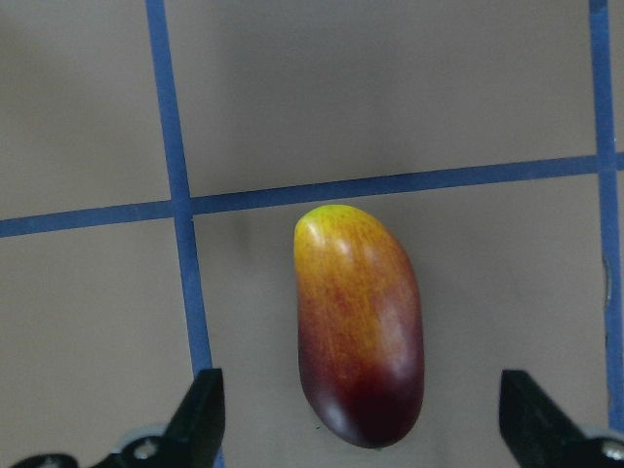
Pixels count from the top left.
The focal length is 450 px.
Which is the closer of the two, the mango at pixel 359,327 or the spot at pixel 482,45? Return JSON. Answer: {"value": "mango at pixel 359,327"}
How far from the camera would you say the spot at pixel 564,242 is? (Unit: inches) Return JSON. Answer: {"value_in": 9.9}
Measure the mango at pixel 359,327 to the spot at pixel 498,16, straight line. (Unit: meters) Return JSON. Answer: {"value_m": 0.180}
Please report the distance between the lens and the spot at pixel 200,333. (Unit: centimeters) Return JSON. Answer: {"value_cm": 25.5}
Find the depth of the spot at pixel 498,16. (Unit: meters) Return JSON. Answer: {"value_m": 0.240}
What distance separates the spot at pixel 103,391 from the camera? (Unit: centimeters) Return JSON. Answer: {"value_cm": 25.8}
